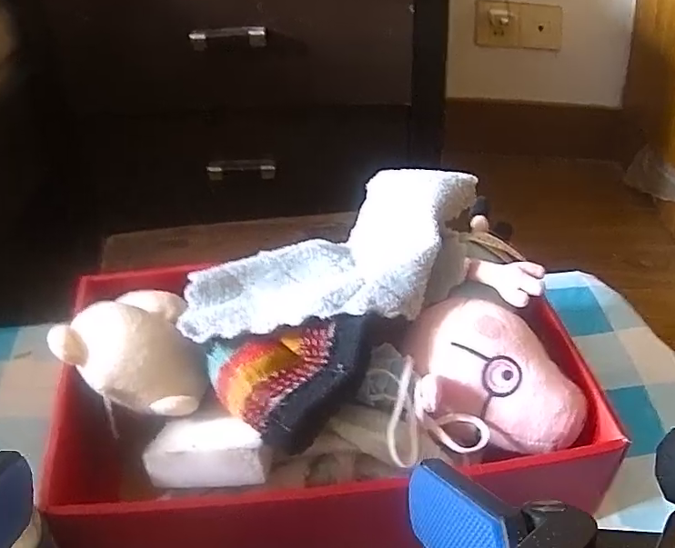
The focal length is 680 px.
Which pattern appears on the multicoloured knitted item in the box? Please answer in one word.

Stripes

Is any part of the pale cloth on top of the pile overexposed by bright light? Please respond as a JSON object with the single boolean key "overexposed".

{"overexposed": true}

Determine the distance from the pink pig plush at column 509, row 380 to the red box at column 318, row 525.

11.9 cm

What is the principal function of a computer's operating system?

An operating system manages the computer's hardware and provides services that allow programs to run.

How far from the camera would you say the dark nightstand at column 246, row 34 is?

78.2 cm

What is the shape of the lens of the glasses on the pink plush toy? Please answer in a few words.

Round, like a circle

